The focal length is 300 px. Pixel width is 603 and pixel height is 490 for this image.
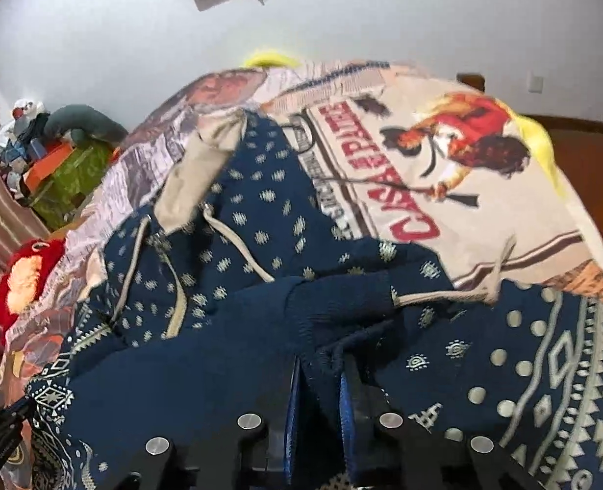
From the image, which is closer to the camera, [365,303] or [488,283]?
[365,303]

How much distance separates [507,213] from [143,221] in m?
0.333

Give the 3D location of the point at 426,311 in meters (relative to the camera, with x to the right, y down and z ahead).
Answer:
(0.065, 0.033, 0.145)

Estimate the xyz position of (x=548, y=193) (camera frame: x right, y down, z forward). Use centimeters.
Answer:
(21.3, -5.4, 19.5)

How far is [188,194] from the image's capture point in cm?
26.0

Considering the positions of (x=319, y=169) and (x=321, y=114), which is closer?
(x=319, y=169)

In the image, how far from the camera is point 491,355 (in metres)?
0.109

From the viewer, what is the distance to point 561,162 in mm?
948

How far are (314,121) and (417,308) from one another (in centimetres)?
27.0

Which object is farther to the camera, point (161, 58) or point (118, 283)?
point (161, 58)

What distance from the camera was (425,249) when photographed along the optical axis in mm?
166

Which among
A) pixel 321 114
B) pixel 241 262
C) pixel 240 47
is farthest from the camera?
pixel 240 47

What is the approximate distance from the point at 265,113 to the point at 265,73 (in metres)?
0.145

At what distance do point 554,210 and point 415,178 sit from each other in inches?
5.08

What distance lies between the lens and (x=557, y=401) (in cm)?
8.4

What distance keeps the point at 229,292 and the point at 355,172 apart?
152 mm

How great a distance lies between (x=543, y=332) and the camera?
0.103m

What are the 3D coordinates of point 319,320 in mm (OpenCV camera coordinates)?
(8, 33, 130)

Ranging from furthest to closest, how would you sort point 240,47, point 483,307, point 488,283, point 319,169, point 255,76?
point 240,47 > point 255,76 > point 319,169 > point 488,283 > point 483,307

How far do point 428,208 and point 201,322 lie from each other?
0.203 m

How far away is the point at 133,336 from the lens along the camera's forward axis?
257mm

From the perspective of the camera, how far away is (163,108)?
24.51 inches

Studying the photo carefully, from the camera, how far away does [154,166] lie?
0.496m
